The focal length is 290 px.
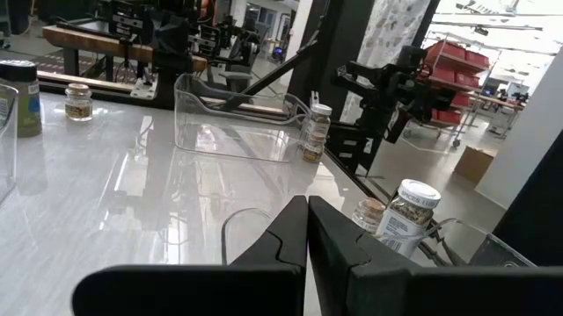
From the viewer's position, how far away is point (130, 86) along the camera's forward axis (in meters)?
0.736

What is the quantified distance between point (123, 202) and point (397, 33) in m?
2.944

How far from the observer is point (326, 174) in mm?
570

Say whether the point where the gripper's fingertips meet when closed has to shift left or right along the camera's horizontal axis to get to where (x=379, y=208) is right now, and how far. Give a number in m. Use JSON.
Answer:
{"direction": "right", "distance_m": 0.116}

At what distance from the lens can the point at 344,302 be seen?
63 millimetres

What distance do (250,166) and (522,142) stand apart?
3017 mm

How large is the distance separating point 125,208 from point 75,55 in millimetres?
1621

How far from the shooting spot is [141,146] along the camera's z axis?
1.611 feet

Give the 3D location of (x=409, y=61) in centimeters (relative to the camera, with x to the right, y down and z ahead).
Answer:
(27.5, -21.5, 61.6)

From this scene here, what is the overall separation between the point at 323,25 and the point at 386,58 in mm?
2371

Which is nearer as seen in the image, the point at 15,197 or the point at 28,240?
the point at 28,240

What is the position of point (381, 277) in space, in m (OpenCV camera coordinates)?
(0.016, 0.019, 0.046)

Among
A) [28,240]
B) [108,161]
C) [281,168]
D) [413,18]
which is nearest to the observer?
[28,240]

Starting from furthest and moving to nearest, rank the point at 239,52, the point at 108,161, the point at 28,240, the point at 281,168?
the point at 239,52 → the point at 281,168 → the point at 108,161 → the point at 28,240

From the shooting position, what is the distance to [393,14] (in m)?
2.756

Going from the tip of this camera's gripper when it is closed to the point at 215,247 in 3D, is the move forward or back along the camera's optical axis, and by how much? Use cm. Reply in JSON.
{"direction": "forward", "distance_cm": 20.9}

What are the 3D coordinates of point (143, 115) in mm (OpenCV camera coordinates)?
(-303, -98, 616)

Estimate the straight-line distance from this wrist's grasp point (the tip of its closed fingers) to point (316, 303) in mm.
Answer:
213

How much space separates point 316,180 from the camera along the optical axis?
21.03 inches

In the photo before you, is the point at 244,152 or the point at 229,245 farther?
the point at 244,152

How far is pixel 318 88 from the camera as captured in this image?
2.580 ft

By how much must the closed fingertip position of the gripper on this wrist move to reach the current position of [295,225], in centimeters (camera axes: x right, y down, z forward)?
(-0.7, -0.1, -3.1)

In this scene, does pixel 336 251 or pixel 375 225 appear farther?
pixel 375 225

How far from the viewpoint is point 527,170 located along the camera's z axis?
8.216 ft

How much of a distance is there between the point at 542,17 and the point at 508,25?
0.281 meters

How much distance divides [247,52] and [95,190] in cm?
157.8

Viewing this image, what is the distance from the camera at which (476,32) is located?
11.285ft
